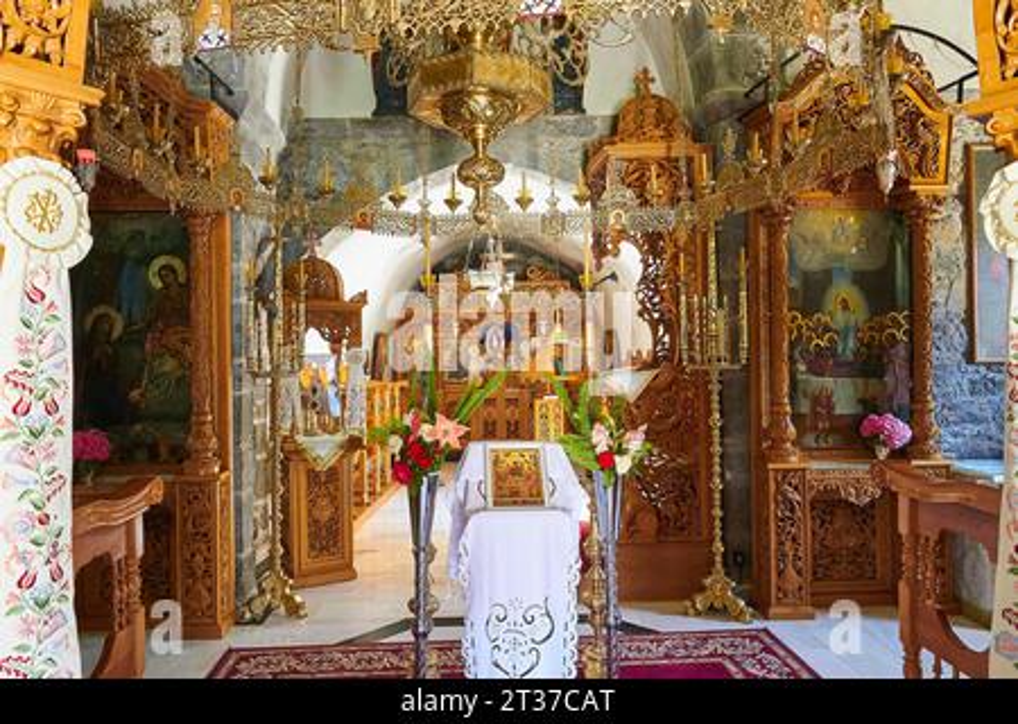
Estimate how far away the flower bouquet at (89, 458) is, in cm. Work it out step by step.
Opposite edges: (88, 428), (88, 482)
Physical size ~ 31.9 cm
Size in the image = 482 - 428 = 54 px
Focal length ~ 860 px
Distance from the camera = focal length * physical size / size in the image = 860 * 31.9 / 54 = 508.0 cm
